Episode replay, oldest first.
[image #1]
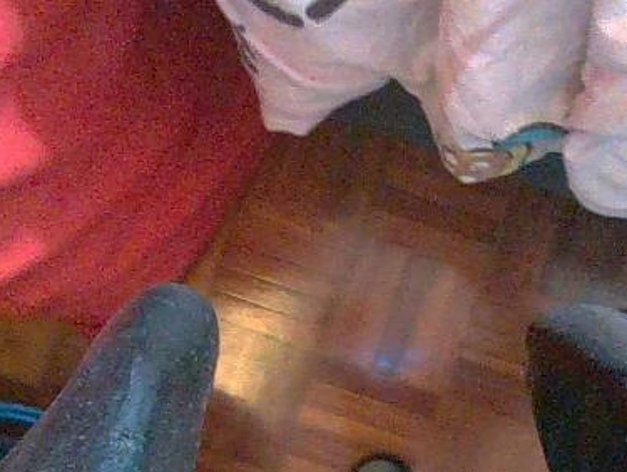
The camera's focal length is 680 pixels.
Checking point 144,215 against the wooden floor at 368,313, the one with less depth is point 144,215.
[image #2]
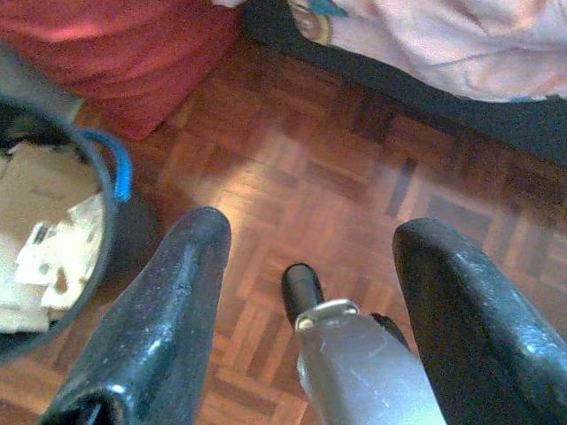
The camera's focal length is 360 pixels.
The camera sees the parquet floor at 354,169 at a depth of 696 mm.
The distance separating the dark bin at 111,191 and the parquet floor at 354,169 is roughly 447 mm.
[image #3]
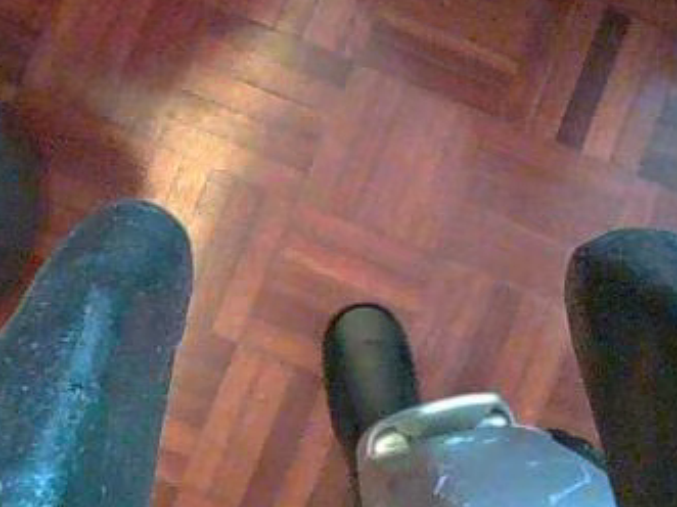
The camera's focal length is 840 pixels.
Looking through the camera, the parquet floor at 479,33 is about 678 mm away.
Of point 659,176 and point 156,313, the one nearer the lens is point 156,313.
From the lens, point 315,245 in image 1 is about 660 mm away.
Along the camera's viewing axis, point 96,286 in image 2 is 406 mm out.
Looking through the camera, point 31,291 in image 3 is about 78 mm away.
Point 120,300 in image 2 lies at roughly 63 mm from the camera.
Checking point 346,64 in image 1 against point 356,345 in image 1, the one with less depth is point 346,64 in image 1.
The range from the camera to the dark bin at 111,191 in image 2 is 404 mm.
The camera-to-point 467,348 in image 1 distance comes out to 643 mm.
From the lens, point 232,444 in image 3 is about 668 mm away.
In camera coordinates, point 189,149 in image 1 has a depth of 500 mm.
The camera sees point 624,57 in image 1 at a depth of 291 mm.
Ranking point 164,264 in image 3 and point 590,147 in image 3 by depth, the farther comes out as point 590,147 in image 3.
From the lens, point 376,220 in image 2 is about 686 mm away.
